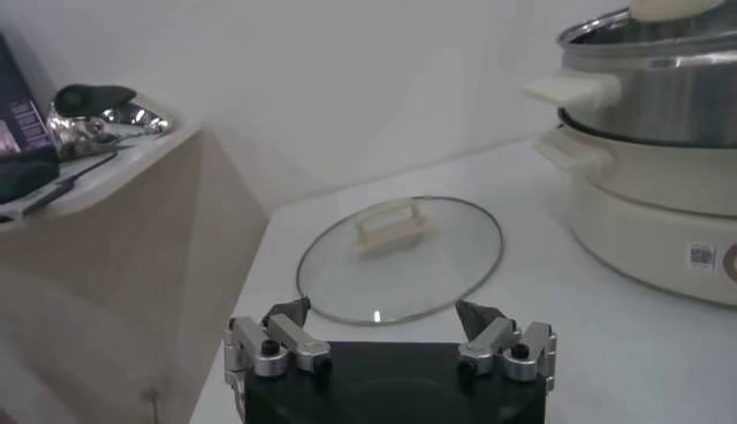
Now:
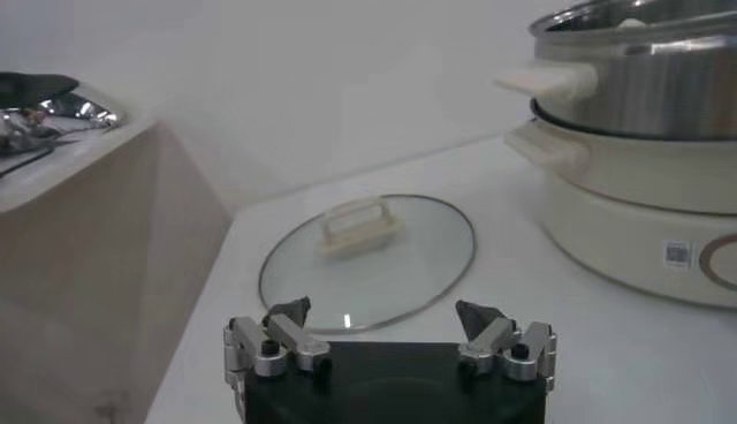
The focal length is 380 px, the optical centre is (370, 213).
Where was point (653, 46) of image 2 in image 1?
[679, 60]
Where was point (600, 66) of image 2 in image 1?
[625, 77]
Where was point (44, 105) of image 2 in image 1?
[106, 113]
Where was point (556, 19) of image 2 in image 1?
[584, 28]
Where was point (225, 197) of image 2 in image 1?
[262, 198]
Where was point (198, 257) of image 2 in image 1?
[236, 254]
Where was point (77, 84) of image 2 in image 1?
[135, 94]
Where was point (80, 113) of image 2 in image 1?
[135, 120]
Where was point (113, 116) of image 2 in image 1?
[165, 123]
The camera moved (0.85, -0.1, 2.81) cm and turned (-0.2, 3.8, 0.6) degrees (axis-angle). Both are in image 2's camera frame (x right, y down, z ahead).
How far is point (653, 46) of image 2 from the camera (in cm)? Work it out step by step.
Same point in image 1: (679, 60)
Lens distortion: small
With the camera's turn undone = (679, 60) rotated by (0.2, -3.8, -0.6) degrees = (638, 63)
Parallax in y = 63 - 46 = 17 px
Pixels from centre = 63 - 213 = -150 px
Depth = (focal length * move down - pixels from centre * move ahead) / parallax = (380 * (-0.1) - (-150) * 2.81) / 17 = (-38 - (-421.5)) / 17 = 383.5 / 17 = 22.6 cm
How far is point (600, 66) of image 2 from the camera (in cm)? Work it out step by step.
Same point in image 1: (625, 77)
Lens distortion: small
With the camera's turn undone = (625, 77) rotated by (0.2, -3.8, -0.6) degrees = (589, 79)
Parallax in y = 79 - 66 = 13 px
Pixels from centre = 79 - 213 = -134 px
Depth = (focal length * move down - pixels from centre * move ahead) / parallax = (380 * (-0.1) - (-134) * 2.81) / 13 = (-38 - (-376.54)) / 13 = 338.54 / 13 = 26.0 cm
